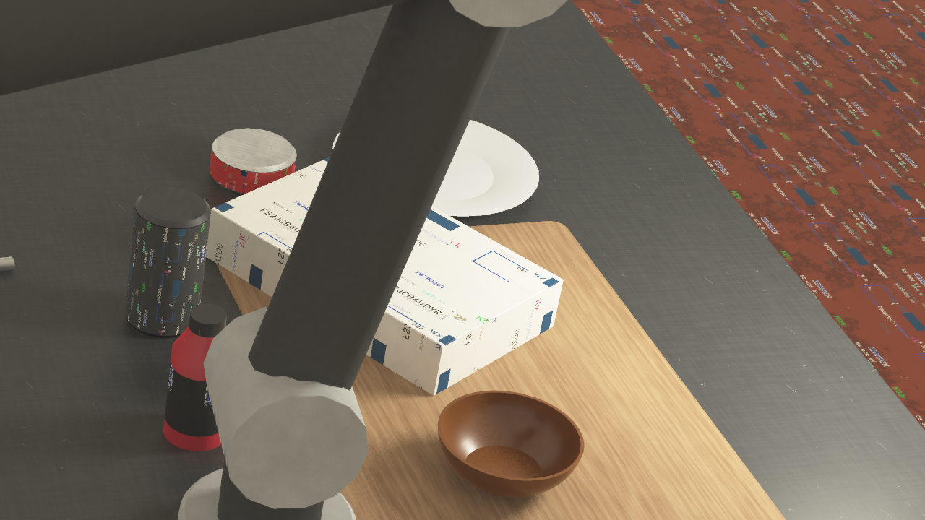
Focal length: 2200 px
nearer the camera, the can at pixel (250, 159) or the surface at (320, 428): the surface at (320, 428)
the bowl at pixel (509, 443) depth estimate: 189 cm
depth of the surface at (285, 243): 202 cm
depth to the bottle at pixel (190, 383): 179 cm
